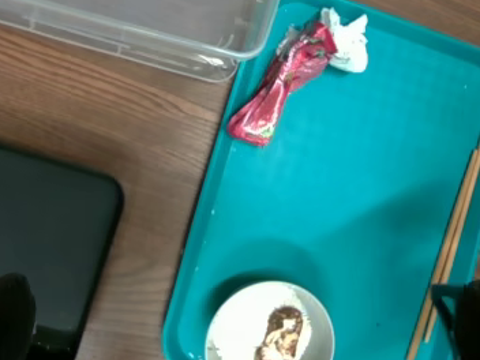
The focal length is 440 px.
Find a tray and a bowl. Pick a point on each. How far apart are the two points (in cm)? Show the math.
Tray: at (322, 214), depth ≈ 46.4 cm
Bowl: at (240, 318), depth ≈ 43.0 cm
Difference across the image ≈ 12.8 cm
Depth difference = 46.4 - 43.0 = 3.4 cm
Total distance = √(difference across the image² + depth difference²) = √(12.8² + 3.4²) = 13.2 cm
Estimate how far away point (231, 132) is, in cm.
43.2
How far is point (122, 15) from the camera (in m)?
0.441
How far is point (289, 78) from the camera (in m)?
0.422
